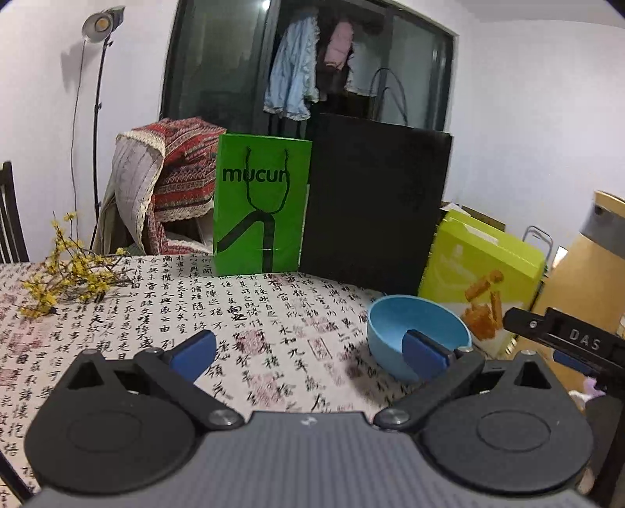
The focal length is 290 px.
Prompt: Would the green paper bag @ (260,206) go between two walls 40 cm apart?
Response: yep

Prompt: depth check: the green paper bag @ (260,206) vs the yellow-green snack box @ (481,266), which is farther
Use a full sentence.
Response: Of the pair the green paper bag @ (260,206) and the yellow-green snack box @ (481,266), the one farther out is the green paper bag.

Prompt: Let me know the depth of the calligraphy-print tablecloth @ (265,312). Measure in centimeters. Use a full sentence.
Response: The calligraphy-print tablecloth @ (265,312) sits 47.9 cm from the camera.

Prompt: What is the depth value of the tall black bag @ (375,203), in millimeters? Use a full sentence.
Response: The camera sees the tall black bag @ (375,203) at a depth of 535 mm.

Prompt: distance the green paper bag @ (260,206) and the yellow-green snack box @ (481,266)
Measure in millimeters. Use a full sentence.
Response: The straight-line distance between the green paper bag @ (260,206) and the yellow-green snack box @ (481,266) is 414 mm.

